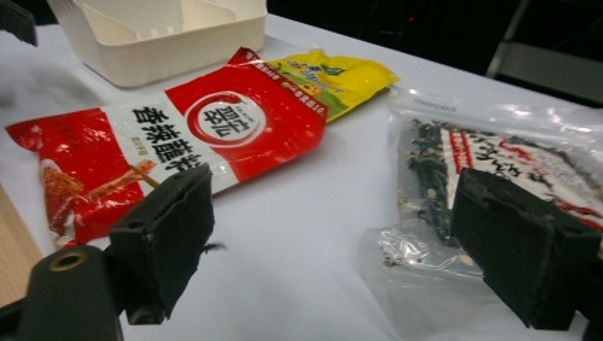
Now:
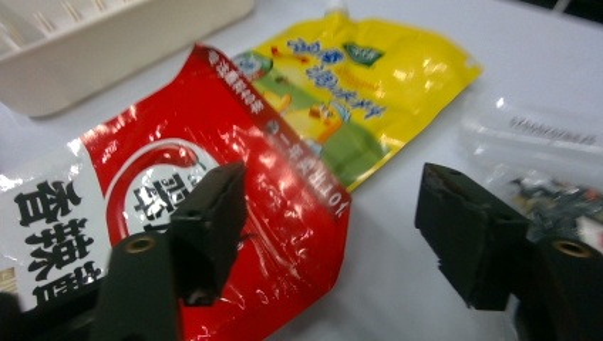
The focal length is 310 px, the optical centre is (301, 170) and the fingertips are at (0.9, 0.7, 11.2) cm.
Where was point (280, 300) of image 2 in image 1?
[289, 148]
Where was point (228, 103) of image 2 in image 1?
[258, 75]
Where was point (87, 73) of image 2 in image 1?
[164, 63]
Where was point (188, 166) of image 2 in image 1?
[235, 103]
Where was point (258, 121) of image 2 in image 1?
[276, 82]
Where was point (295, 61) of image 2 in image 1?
[293, 68]
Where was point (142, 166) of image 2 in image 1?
[207, 103]
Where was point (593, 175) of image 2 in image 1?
[454, 120]
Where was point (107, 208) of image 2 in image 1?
[187, 119]
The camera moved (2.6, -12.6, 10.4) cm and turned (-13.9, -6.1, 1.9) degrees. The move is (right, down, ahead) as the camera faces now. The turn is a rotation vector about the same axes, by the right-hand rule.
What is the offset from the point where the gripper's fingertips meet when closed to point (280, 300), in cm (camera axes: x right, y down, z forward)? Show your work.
Same point in image 1: (289, 148)
Lens distortion: small
Corrected for the turn = (289, 148) rotated by (13.9, 6.1, -1.9) degrees = (320, 69)
Parallax in y = 69 - 300 = -231 px
Pixels from centre = 69 - 170 = -101 px
Depth = (focal length * move down - pixels from centre * move ahead) / parallax = (310 * (-12.6) - (-101) * 10.4) / (-231) = (-3906 - (-1050.4)) / (-231) = -2855.6 / (-231) = 12.4 cm
Right of the camera = (x - centre x) * depth / focal length = (280 - 301) * 12.4 / 310 = -0.8 cm
Down from the camera = (y - centre y) * depth / focal length = (300 - 170) * 12.4 / 310 = 5.2 cm
Offset = (right, down, depth) - fingertips = (-0.8, 5.2, 12.4) - (0.9, 0.7, 11.2) = (-1.7, 4.5, 1.2) cm
If I closed now, would that point be between the fingertips? no
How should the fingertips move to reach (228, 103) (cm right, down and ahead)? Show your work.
Same point in image 1: (258, 75)
Lens distortion: small
Corrected for the turn = (258, 75) rotated by (13.9, 6.1, -1.9) degrees = (284, -13)
Parallax in y = -13 - 103 = -116 px
Pixels from centre = -13 - 170 = -183 px
Depth = (focal length * move down - pixels from centre * move ahead) / parallax = (310 * (-12.6) - (-183) * 10.4) / (-116) = (-3906 - (-1903.2)) / (-116) = -2002.8 / (-116) = 17.3 cm
Right of the camera = (x - centre x) * depth / focal length = (228 - 301) * 17.3 / 310 = -4.1 cm
Down from the camera = (y - centre y) * depth / focal length = (103 - 170) * 17.3 / 310 = -3.7 cm
Offset = (right, down, depth) - fingertips = (-4.1, -3.7, 17.3) - (0.9, 0.7, 11.2) = (-5.0, -4.4, 6.1) cm
If I closed now, would that point be between the fingertips? no
